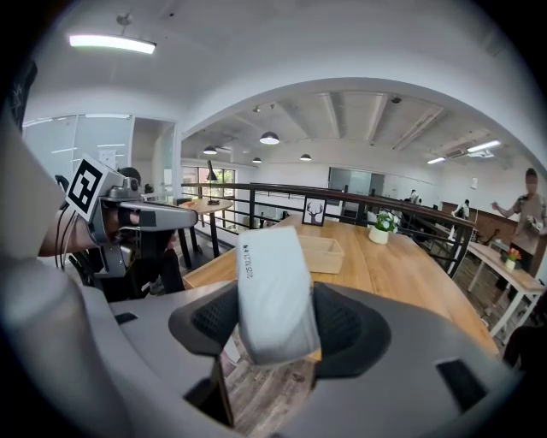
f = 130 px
Operator: If you measured from the camera, would the white tissue pack at x=272, y=291 or the spot at x=380, y=160 be closer?
Robot: the white tissue pack at x=272, y=291
Operator: how far away is the white tissue pack at x=272, y=291 from the spot at x=166, y=198
Report lengths in meters.
Robot: around 3.85 m
Operator: From the camera, how far is the spot at x=353, y=174 (meters)?
Robot: around 5.34 m
Operator: Distance of the spot at x=171, y=193 from the lens (meters)?
Robot: around 2.50 m
Operator: Looking at this photo, what's the depth of the spot at x=225, y=244 (meters)?
Robot: around 2.01 m
Operator: Does the spot at x=166, y=198 sit beyond the 1.3 m mark from the camera? True or false?
Robot: true
Operator: How far away does the spot at x=284, y=154 sit from the point where this was shot (meters)?
Robot: around 6.31 m
